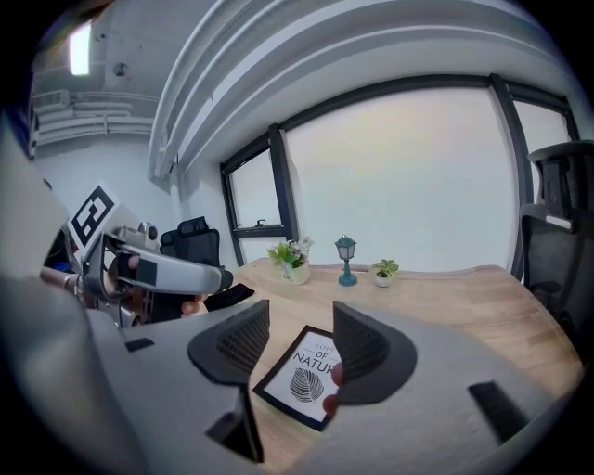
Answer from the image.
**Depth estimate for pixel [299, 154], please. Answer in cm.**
101.4 cm

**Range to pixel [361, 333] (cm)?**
7.4 cm

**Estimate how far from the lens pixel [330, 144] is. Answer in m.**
0.868 m

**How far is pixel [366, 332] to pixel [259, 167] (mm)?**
1420 mm

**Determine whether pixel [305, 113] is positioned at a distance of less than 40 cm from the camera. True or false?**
false

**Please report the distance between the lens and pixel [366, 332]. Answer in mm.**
70 mm

